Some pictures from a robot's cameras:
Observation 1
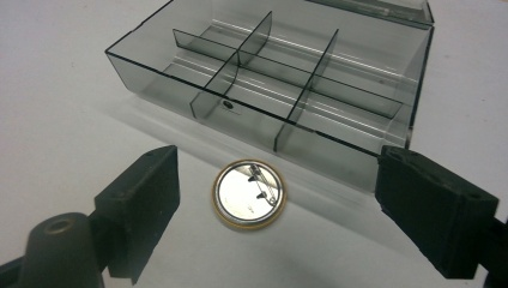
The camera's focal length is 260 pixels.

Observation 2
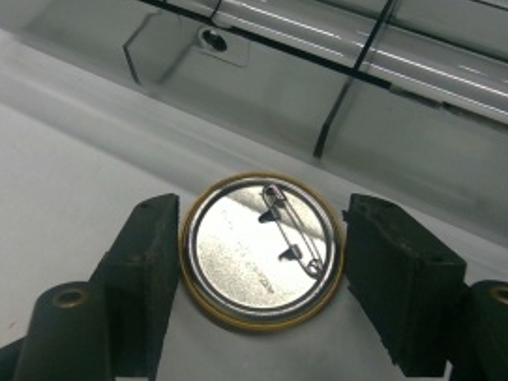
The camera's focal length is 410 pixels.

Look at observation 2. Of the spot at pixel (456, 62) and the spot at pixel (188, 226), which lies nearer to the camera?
spot at pixel (188, 226)

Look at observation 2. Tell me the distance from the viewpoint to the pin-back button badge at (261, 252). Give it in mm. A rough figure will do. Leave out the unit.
96

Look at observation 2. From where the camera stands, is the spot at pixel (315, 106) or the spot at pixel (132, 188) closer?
spot at pixel (315, 106)

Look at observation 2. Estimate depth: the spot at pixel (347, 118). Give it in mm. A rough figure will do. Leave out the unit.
93

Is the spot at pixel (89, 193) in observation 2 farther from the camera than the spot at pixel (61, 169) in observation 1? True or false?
False

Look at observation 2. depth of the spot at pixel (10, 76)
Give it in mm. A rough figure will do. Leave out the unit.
137

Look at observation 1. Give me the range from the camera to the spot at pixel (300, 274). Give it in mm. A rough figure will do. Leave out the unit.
132

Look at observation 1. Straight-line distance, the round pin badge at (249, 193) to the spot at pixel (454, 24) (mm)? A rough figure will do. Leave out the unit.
261

